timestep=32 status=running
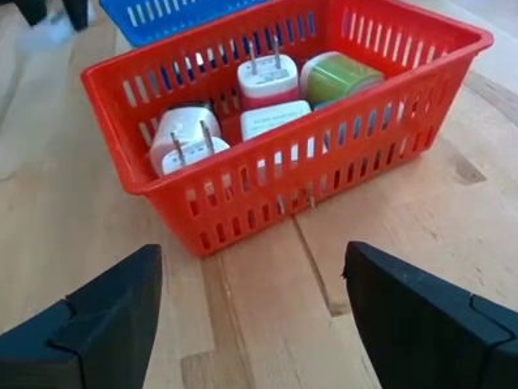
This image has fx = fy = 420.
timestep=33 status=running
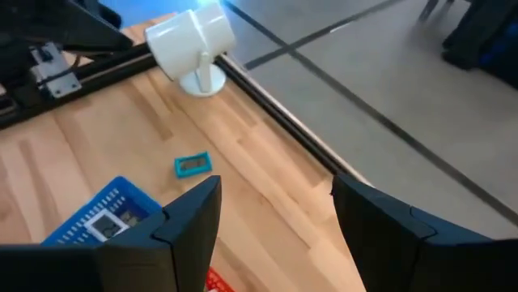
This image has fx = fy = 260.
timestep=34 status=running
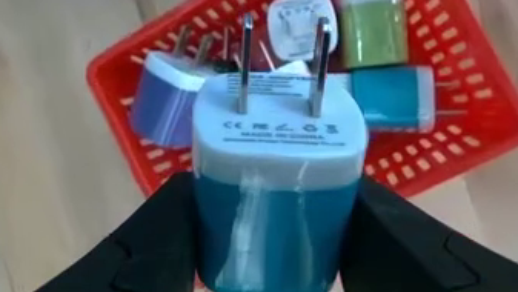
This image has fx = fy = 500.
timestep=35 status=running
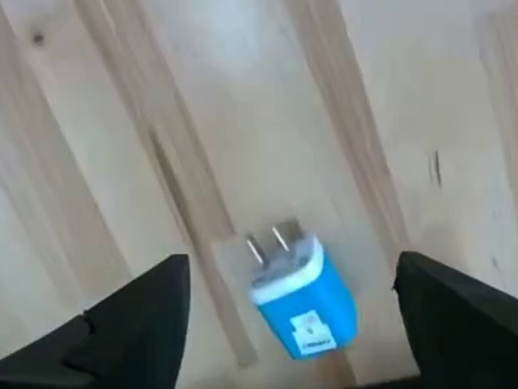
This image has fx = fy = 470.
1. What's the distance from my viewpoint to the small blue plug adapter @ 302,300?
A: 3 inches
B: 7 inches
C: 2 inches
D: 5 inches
B
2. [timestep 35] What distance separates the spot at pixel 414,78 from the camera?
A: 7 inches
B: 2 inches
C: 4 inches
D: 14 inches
A
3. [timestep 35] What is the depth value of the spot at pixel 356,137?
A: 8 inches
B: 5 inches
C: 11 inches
A
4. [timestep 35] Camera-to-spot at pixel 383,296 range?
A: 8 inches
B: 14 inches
A
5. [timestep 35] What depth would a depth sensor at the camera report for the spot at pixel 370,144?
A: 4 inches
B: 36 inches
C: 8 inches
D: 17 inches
C
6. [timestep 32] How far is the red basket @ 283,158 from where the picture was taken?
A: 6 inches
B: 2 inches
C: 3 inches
A
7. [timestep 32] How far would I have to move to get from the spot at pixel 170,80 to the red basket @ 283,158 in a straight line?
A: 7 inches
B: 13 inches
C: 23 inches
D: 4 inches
D
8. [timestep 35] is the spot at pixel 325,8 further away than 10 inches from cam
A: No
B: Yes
A
